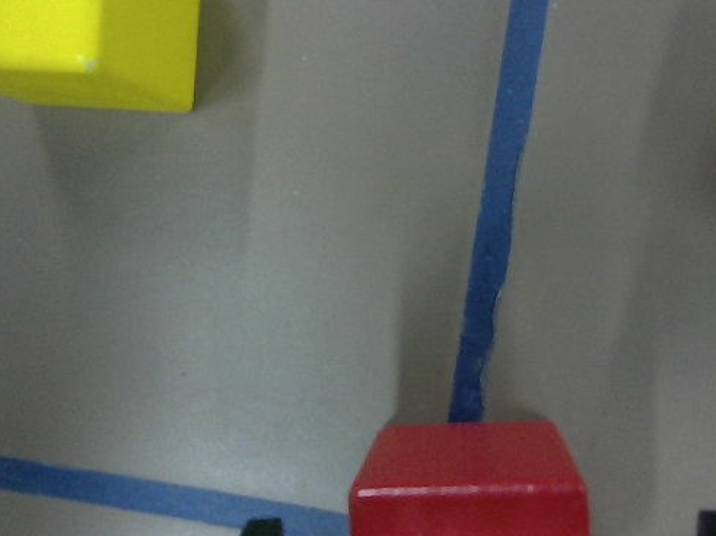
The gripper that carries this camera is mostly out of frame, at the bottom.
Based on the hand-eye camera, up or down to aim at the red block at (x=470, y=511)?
up
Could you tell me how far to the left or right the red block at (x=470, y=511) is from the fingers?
5 mm to the left
